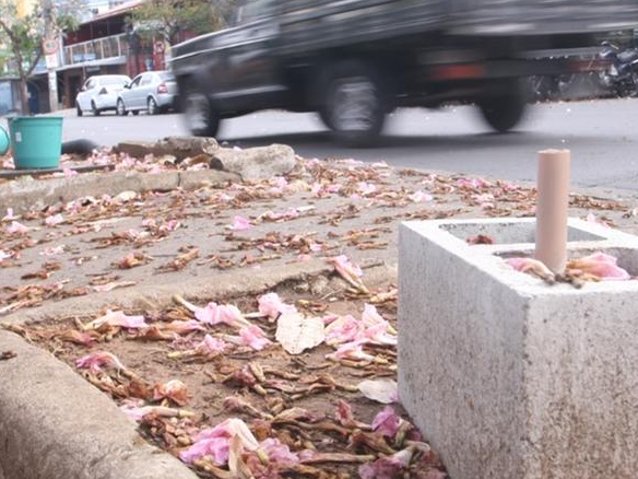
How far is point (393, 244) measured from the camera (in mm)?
4468

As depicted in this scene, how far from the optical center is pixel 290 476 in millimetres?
2022

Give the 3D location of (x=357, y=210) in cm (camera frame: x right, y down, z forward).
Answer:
(22, -16, 570)

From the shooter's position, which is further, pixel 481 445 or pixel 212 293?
pixel 212 293

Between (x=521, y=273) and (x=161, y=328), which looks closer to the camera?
(x=521, y=273)

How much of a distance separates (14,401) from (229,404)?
0.47 metres

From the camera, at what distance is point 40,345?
110 inches

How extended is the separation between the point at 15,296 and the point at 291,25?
725 centimetres

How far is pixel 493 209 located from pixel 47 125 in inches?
168

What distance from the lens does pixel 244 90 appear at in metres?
11.9

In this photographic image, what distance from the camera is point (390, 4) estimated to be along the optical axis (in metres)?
9.52

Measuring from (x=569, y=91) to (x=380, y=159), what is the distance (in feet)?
10.9

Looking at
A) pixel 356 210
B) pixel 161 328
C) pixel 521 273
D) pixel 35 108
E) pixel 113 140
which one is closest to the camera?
pixel 521 273

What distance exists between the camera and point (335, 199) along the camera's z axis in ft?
20.5

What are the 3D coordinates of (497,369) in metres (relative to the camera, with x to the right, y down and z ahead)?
(0.28, 0.20, 1.63)

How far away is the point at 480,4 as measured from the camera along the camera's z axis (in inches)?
356

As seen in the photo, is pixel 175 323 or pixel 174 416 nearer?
pixel 174 416

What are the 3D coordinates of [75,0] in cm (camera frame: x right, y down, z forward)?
(-1319, -1297, 5604)

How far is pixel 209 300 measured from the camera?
130 inches

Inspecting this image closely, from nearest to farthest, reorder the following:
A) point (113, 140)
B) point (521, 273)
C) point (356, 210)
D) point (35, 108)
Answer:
point (521, 273) < point (356, 210) < point (113, 140) < point (35, 108)

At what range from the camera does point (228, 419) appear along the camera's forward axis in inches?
88.4

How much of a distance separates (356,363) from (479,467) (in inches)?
37.0

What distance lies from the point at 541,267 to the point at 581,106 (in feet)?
53.1
